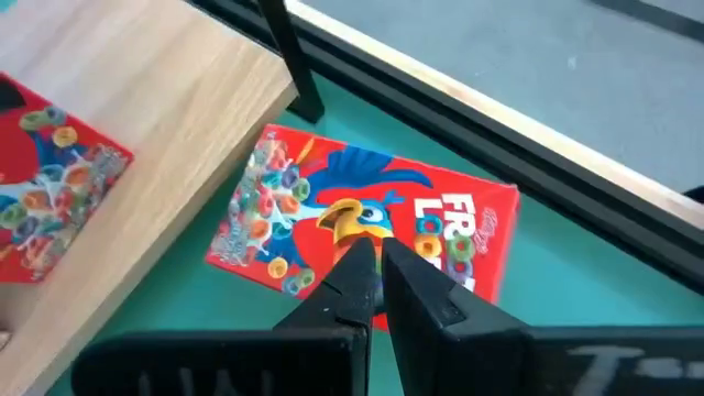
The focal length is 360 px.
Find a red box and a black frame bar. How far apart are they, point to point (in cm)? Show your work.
Red box: pixel (326, 193), depth ≈ 15.8 cm
Black frame bar: pixel (612, 212), depth ≈ 16.8 cm
Offset in the image plane ≈ 13.5 cm
Depth offset = 16.8 − 15.8 = 1.0 cm
Distance = √(offset in the image plane² + depth offset²) = √(13.5² + 1.0²) = 13.5 cm
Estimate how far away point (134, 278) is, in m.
0.164
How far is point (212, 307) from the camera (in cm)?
18.7
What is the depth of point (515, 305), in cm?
16.8
